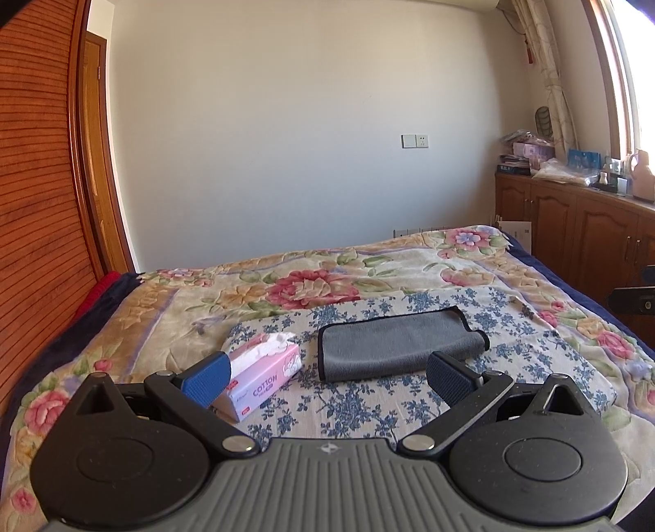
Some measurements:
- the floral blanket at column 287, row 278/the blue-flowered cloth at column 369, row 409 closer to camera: blue-flowered cloth
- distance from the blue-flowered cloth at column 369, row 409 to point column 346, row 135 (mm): 1556
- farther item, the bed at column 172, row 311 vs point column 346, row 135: point column 346, row 135
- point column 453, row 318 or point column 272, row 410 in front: point column 272, row 410
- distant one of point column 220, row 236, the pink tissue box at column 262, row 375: point column 220, row 236
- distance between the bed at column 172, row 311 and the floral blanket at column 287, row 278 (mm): 358
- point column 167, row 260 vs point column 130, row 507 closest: point column 130, row 507
